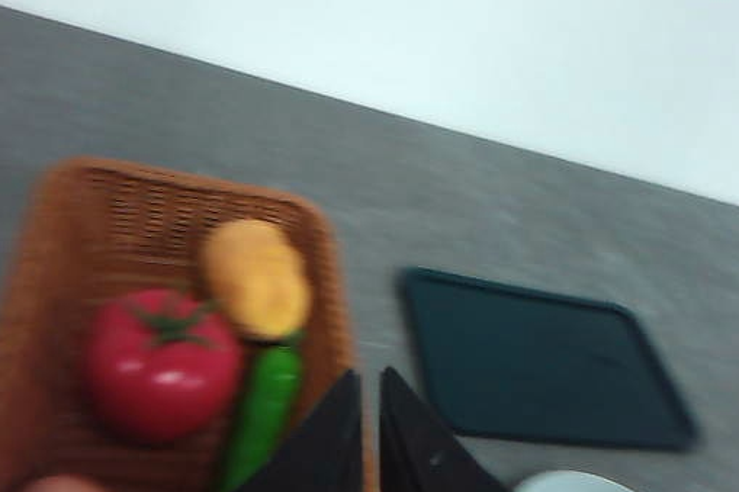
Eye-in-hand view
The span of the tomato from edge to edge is 8.1cm.
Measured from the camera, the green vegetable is 38.4cm away.
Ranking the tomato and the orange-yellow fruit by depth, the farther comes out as the orange-yellow fruit.
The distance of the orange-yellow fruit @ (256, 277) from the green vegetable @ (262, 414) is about 8.6cm.
